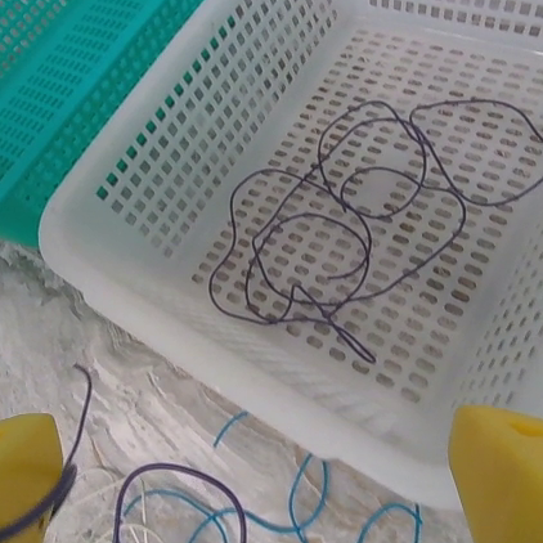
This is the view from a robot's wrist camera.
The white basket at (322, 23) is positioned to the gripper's right.
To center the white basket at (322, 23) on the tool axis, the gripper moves 2.3 in right and 2.4 in up.
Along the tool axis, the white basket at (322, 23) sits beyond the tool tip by 14.5 in.
